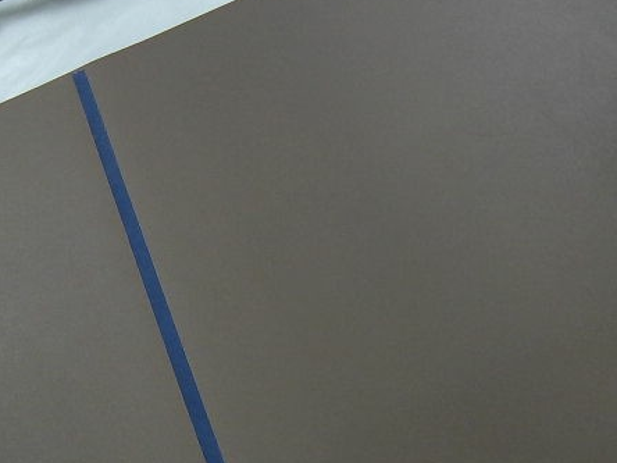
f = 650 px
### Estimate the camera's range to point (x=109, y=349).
roughly 40.7 centimeters

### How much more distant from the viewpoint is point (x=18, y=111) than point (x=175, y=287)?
roughly 6.6 centimeters

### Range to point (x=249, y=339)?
roughly 39.6 centimeters

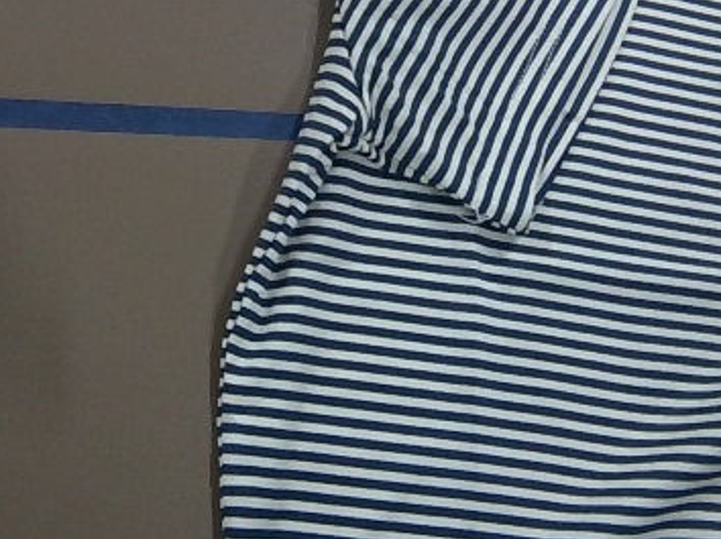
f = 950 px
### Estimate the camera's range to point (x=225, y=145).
roughly 31.8 centimeters

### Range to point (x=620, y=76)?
roughly 35.9 centimeters

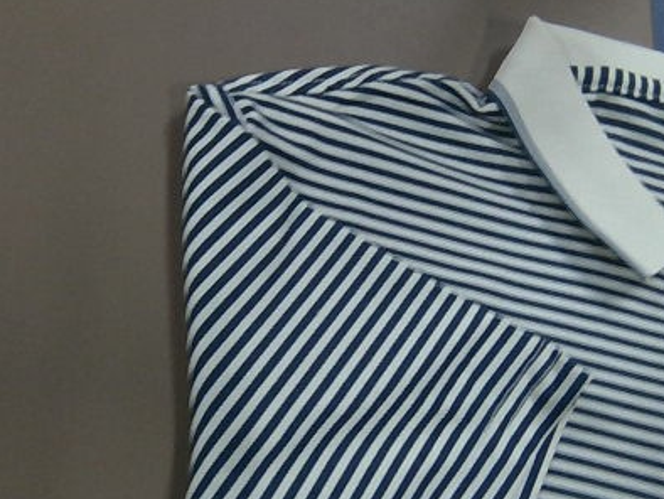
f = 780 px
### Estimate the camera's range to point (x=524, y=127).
roughly 32.6 centimeters

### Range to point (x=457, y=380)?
roughly 27.9 centimeters

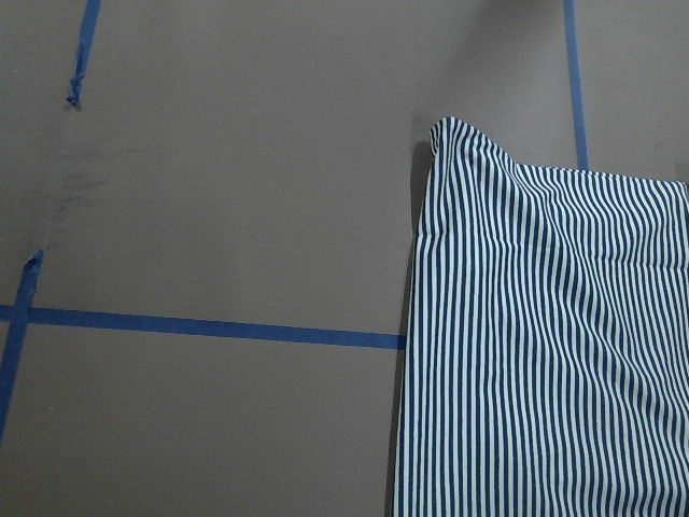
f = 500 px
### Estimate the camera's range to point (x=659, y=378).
roughly 36.7 centimeters

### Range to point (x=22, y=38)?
roughly 36.1 centimeters

